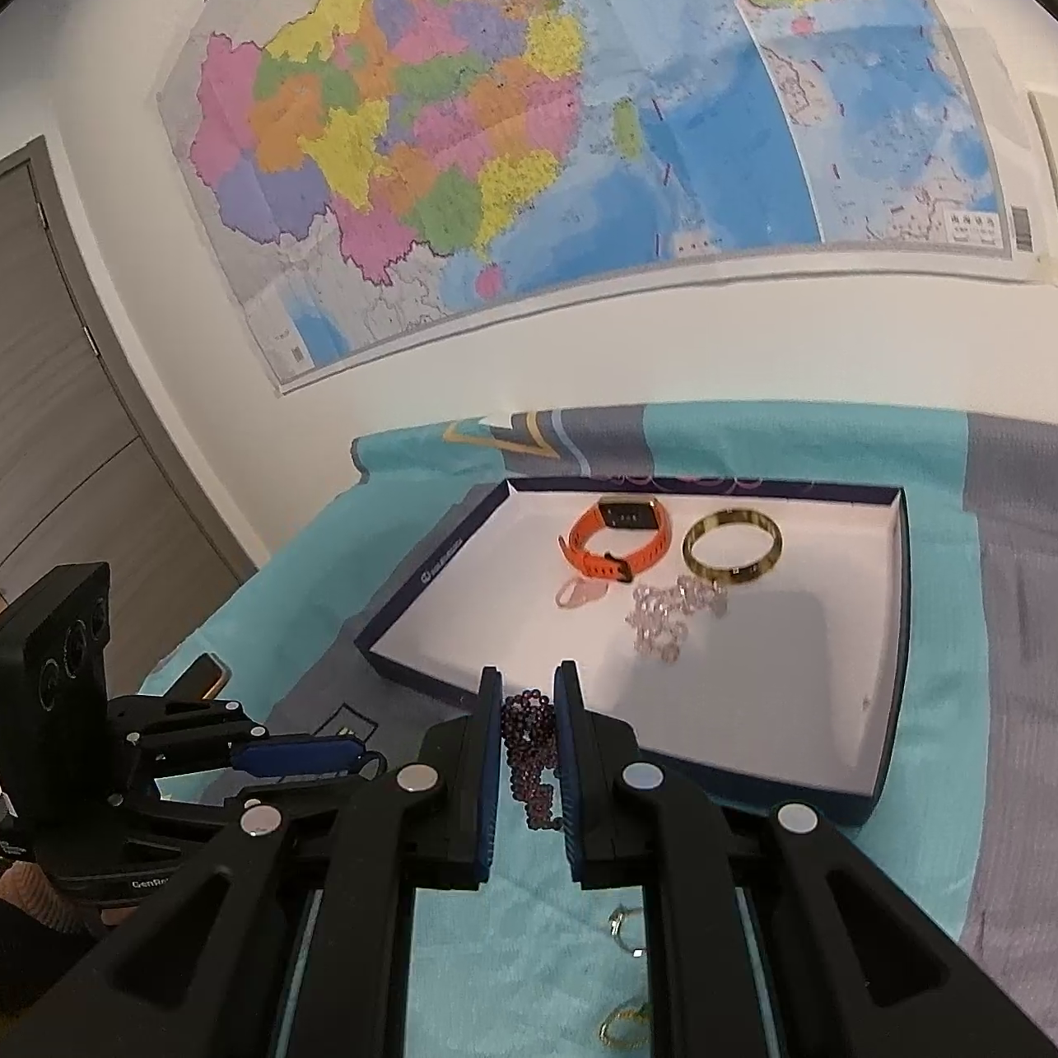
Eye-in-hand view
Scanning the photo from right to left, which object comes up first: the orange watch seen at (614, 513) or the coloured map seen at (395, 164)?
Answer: the orange watch
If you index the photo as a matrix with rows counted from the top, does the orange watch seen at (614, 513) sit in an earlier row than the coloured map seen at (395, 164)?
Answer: no
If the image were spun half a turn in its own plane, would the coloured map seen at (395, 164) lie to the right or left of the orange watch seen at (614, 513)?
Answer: right
